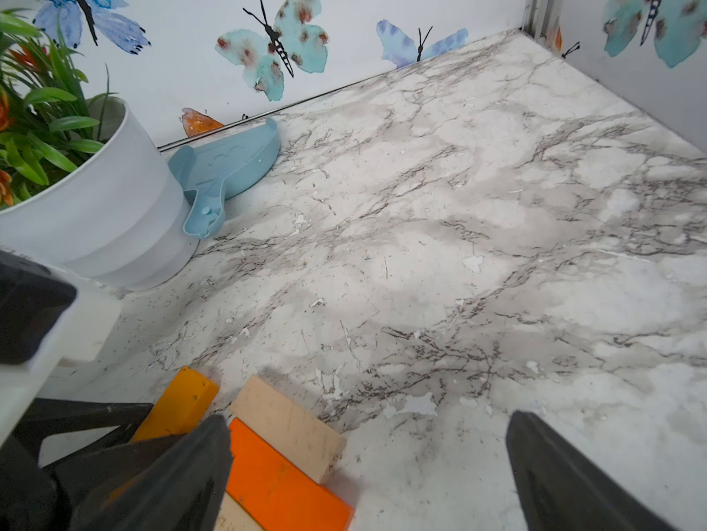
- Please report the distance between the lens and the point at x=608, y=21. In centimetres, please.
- 34.9cm.
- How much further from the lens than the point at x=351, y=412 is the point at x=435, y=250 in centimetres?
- 5.1cm.
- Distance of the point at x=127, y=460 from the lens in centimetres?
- 13.6cm.
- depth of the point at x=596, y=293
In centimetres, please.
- 19.8cm.
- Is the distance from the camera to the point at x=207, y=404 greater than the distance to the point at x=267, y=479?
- Yes.
